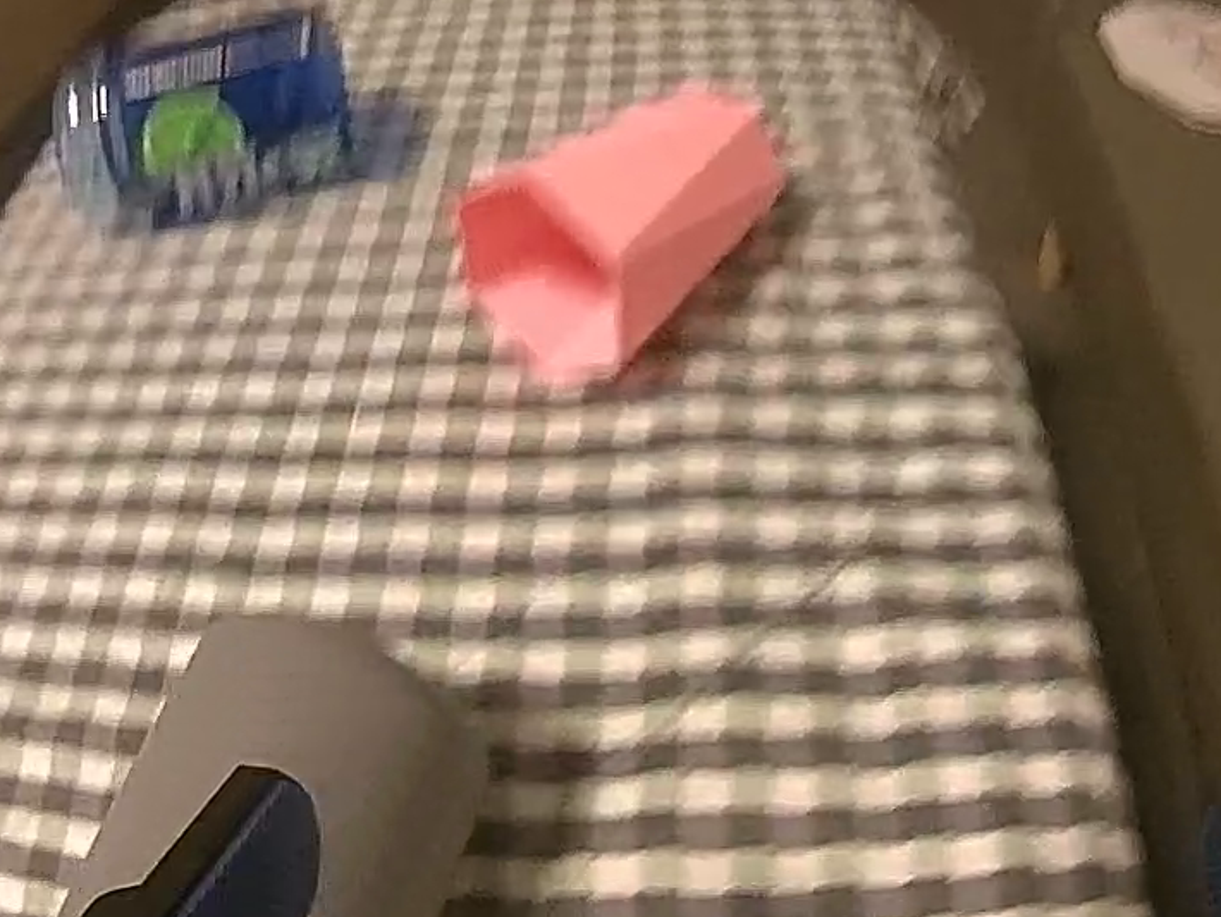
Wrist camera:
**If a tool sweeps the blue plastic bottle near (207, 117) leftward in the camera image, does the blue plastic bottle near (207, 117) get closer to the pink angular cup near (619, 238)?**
No.

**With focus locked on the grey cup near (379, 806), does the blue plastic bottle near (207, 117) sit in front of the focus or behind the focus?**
Behind the focus.

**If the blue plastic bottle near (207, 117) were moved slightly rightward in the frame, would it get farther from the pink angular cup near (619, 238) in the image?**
No.

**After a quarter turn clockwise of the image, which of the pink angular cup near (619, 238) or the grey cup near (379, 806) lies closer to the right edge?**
The pink angular cup.

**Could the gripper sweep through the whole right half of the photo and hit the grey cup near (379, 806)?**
No.

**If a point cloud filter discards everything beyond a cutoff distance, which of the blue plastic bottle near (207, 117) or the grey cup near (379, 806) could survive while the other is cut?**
The grey cup.

